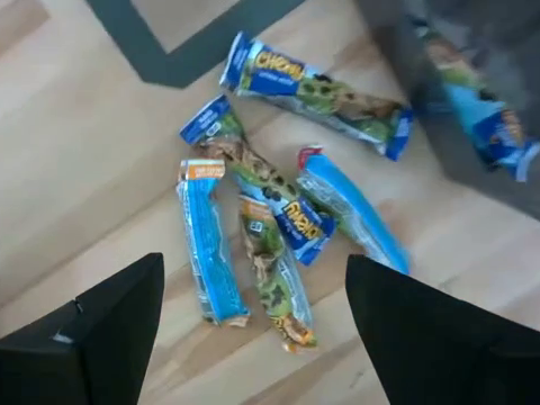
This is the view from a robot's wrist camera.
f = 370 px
- After a left-right flip of the image, is the yellow name at (316, 96) to the right or left of the plain blue bar at (210, 253)?
A: left
B: right
- A: left
- Taking x as the pixel column, increasing rightward, which object would argmin over x return: the plain blue bar at (210, 253) or the yellow name at (316, 96)?
A: the yellow name
B: the plain blue bar
- B: the plain blue bar
- If this picture were rotated 90 degrees counterclockwise, which of the plain blue bar at (210, 253) or the yellow name at (316, 96) would be further left?
A: the yellow name
B: the plain blue bar
- A: the yellow name
